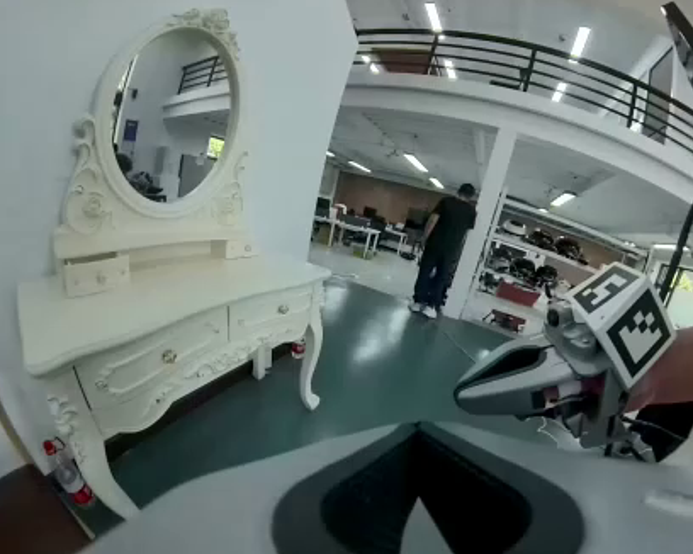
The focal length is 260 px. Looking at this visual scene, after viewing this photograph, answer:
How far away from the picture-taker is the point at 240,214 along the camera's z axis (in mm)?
1117

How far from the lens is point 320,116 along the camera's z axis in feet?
4.499

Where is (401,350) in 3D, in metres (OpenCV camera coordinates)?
(0.443, 0.610, 2.014)

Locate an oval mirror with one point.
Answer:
(172, 111)

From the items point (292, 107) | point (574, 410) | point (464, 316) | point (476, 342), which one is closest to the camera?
point (574, 410)

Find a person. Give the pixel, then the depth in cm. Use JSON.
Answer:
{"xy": [447, 247], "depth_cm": 279.6}

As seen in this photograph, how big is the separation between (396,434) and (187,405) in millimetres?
1334

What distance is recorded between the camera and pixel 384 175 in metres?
5.342

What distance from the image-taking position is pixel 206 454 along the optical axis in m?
0.873

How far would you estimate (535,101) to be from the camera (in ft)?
7.223

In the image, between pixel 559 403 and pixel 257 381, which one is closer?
pixel 559 403

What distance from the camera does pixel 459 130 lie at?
3.351 m

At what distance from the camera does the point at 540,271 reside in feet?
8.625

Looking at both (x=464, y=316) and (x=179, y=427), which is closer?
(x=179, y=427)

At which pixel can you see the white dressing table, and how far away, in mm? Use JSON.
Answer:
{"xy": [165, 318], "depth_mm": 532}

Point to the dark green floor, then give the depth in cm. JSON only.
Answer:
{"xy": [359, 366], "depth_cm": 170.3}

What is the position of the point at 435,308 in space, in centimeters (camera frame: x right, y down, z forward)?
(109.8, 38.5, 301.8)

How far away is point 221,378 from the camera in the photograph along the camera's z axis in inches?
48.55

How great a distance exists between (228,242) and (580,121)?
3.626 metres

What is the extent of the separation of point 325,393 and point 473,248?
2.390 meters

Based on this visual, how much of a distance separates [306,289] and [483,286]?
2.895m
